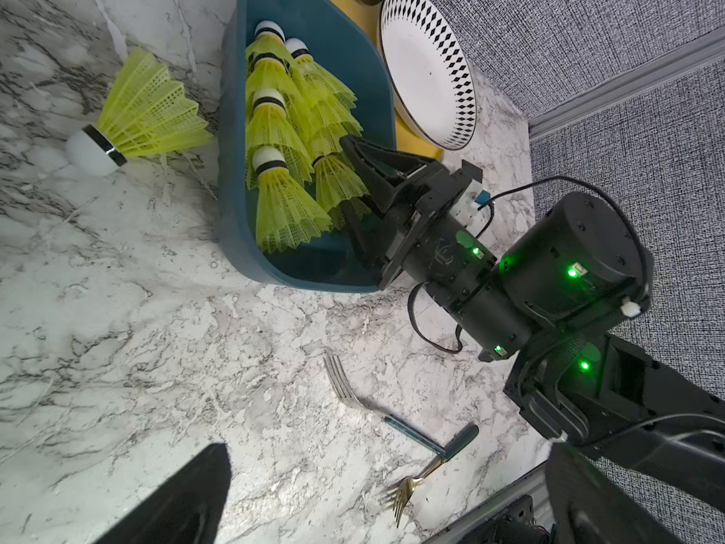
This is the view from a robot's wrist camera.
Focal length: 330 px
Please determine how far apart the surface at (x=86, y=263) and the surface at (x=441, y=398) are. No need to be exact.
approx 39 centimeters
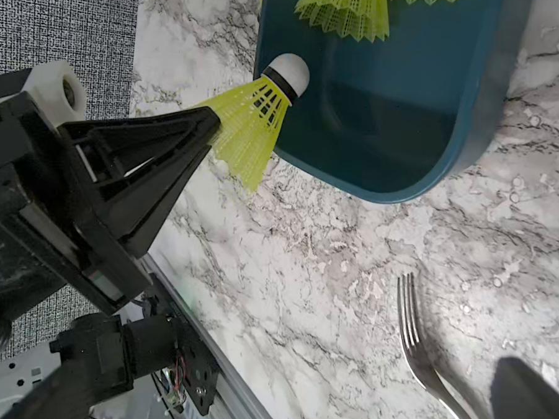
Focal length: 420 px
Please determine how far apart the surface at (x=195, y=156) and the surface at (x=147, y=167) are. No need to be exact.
approx 3 centimeters
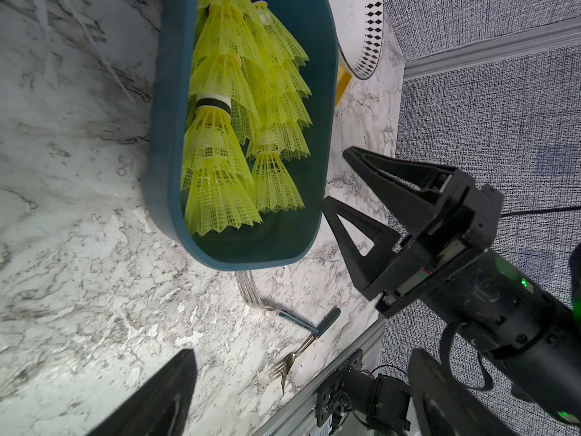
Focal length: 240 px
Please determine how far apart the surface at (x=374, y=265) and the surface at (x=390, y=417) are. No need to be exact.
approx 38 centimeters
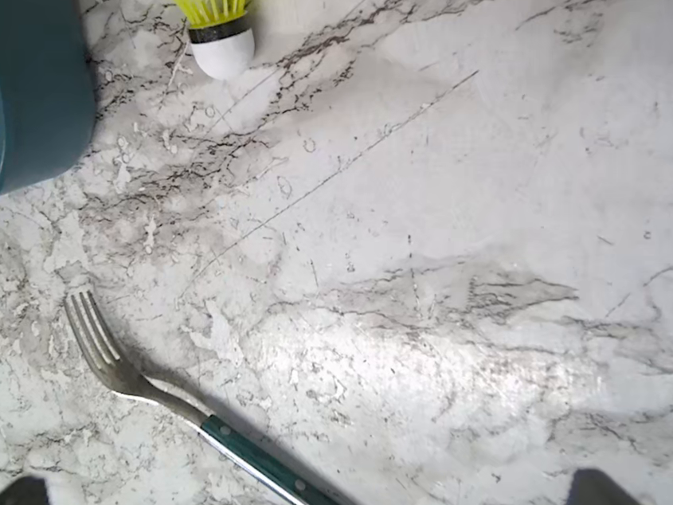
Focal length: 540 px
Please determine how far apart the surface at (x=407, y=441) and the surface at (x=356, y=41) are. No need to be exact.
approx 17 centimeters
